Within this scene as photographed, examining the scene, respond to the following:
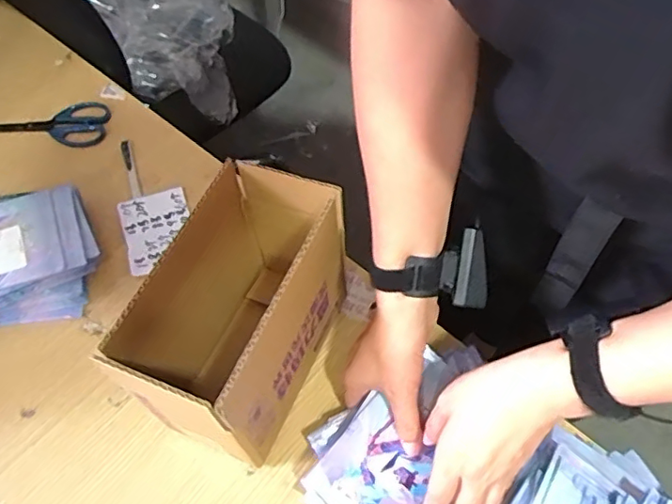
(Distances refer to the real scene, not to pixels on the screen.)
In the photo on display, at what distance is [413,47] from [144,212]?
464 millimetres

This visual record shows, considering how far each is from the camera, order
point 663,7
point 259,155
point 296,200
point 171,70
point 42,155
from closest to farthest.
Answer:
1. point 663,7
2. point 296,200
3. point 42,155
4. point 171,70
5. point 259,155

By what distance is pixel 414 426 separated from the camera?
0.522 m

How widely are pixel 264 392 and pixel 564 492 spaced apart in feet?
0.923

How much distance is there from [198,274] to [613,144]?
1.243 feet

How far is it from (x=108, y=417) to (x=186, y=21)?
83.5 cm

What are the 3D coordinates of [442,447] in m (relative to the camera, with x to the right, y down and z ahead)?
(0.087, 0.161, 0.468)

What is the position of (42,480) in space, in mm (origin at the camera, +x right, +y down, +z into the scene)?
(-293, 229, 568)

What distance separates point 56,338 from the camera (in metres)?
0.644

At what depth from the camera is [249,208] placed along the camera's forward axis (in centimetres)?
58.1

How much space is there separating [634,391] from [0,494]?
22.90 inches

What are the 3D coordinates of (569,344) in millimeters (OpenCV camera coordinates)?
(170, 68, 415)

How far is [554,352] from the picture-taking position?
0.419 m

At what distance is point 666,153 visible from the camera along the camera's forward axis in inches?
11.46

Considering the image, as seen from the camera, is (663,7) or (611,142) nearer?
(663,7)

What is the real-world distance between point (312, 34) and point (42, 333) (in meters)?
1.145

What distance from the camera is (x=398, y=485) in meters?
0.521

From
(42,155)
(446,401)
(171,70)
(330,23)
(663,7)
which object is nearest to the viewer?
(663,7)

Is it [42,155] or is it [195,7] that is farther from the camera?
[195,7]

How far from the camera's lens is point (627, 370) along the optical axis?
38.0 centimetres

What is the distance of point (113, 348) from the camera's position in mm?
444

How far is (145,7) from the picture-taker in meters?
1.158

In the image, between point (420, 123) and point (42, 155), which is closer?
point (420, 123)
